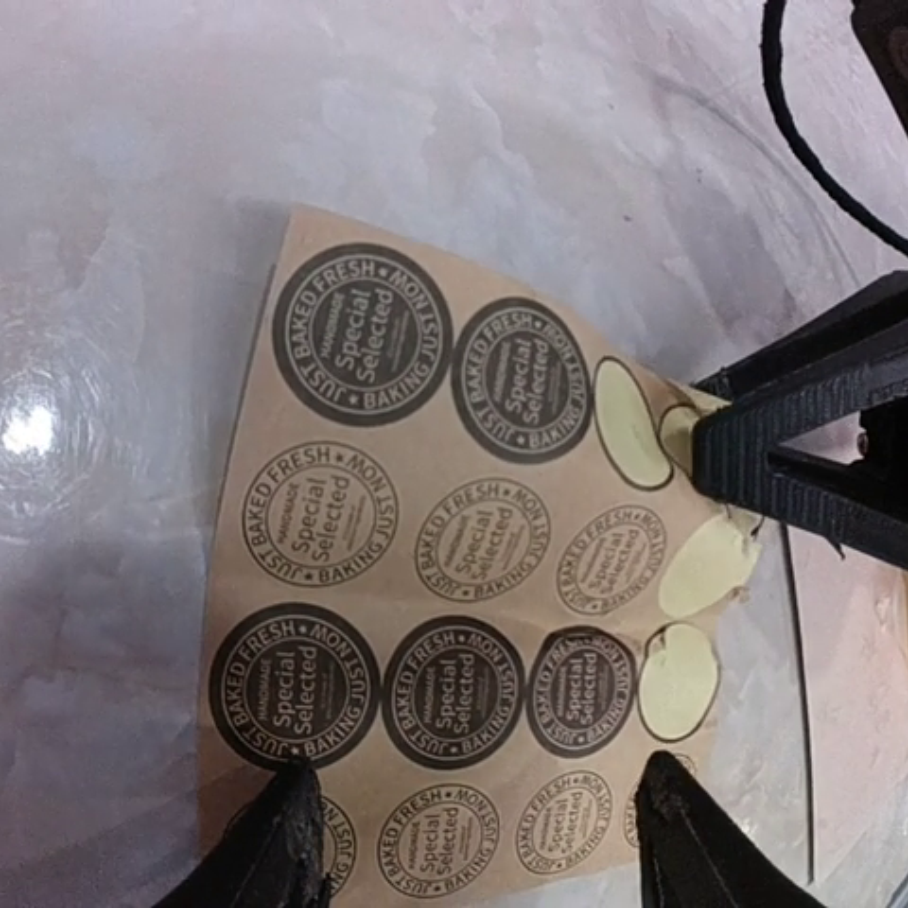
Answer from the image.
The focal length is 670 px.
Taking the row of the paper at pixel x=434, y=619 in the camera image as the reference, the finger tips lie below it.
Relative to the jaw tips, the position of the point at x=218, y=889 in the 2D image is lower.
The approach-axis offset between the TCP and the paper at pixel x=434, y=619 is 0.023 m.
